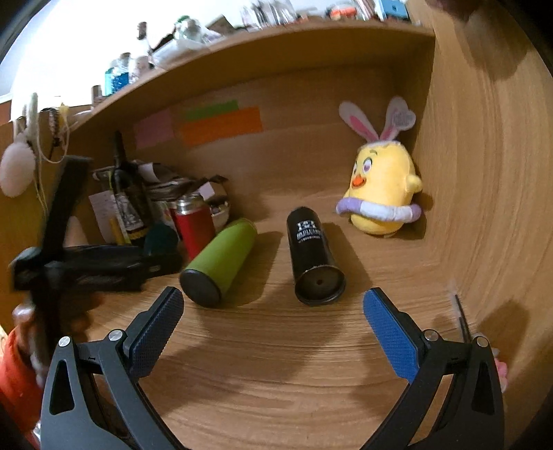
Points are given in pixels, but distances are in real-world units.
- For the log: distance between the spot at pixel (412, 298) and the spot at pixel (231, 270)? Reply in plain English.
- Straight-line distance, the spot at pixel (412, 298) to the spot at pixel (231, 270): 258 millimetres.
- For the log: distance between the spot at pixel (155, 309) and the spot at pixel (389, 371)? Reply in plain English.
- Straight-line distance, the spot at pixel (155, 309) to the spot at pixel (389, 371): 210 millimetres.
- For the log: distance between the spot at pixel (106, 230) and the spot at pixel (337, 142)? Reply in plain English.
- Straight-line distance, the spot at pixel (106, 230) to the spot at pixel (337, 142): 649 millimetres.
